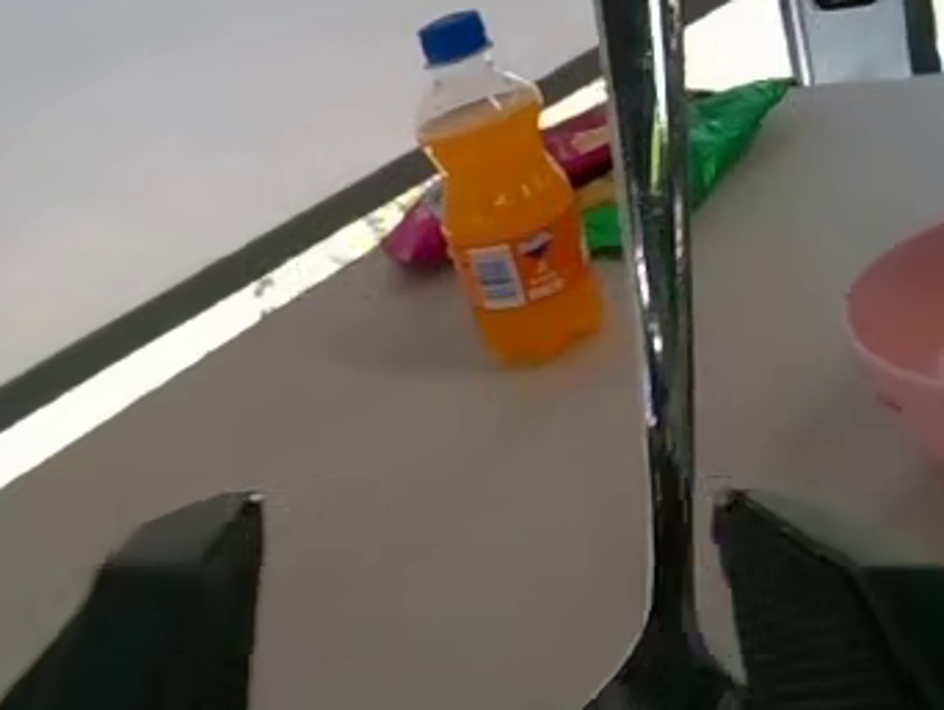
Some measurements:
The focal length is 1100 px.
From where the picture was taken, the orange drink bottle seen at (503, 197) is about 473 millimetres away.
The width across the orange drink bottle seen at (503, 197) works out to 55 millimetres.
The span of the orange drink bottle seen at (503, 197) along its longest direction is 155 millimetres.
